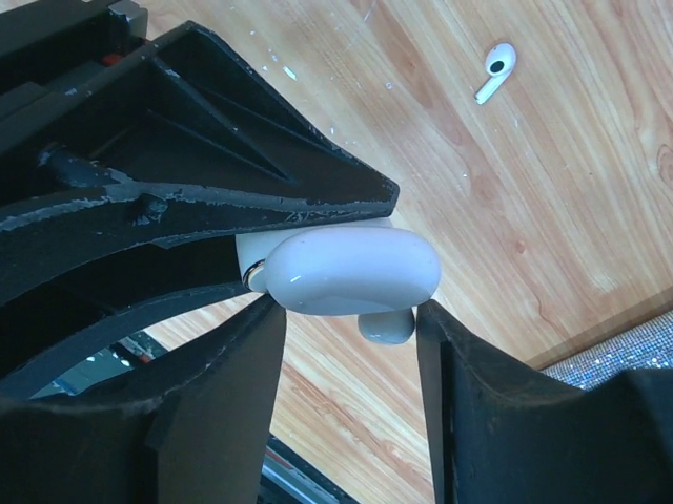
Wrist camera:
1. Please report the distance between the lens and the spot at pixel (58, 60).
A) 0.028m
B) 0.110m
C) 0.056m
B) 0.110m
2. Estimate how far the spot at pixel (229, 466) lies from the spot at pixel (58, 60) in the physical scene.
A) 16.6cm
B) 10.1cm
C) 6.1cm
B) 10.1cm
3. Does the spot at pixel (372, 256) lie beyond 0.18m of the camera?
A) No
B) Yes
A) No
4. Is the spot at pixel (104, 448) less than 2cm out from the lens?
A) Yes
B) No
B) No
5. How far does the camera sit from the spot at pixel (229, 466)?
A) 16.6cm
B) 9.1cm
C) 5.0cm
B) 9.1cm
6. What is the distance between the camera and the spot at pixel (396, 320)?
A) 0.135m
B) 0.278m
A) 0.135m
